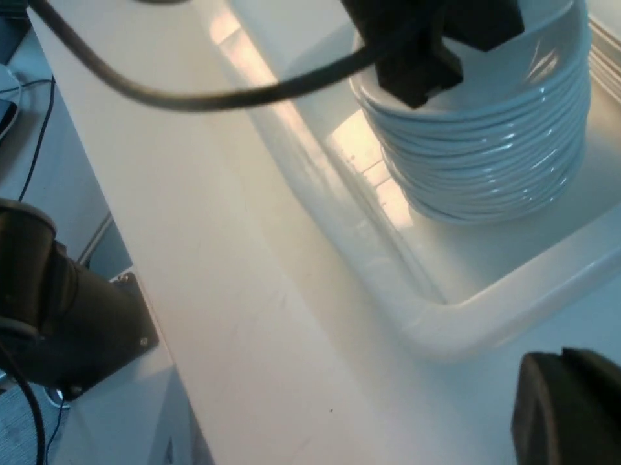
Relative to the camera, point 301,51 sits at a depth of 22.0 in.
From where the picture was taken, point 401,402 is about 15.6 in away.
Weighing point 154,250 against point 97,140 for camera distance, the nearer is point 154,250.
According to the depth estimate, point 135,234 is 21.9 in from the camera.
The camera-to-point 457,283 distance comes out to 16.2 in.
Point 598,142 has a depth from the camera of 16.3 in.
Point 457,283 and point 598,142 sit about 5.7 in from each other.
